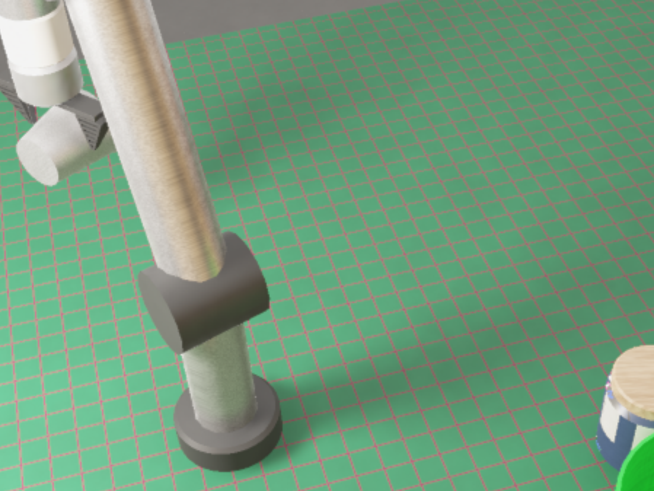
estimated 3D distance, point (645, 388) to point (200, 385): 15.0 inches.
point (645, 388) z distance from camera: 35.0 inches.
the jar seen at (645, 398) depth: 34.7 inches.
direct distance point (542, 392)–the jar seen at (645, 398): 5.8 inches.
viewer distance to point (589, 5): 60.5 inches.
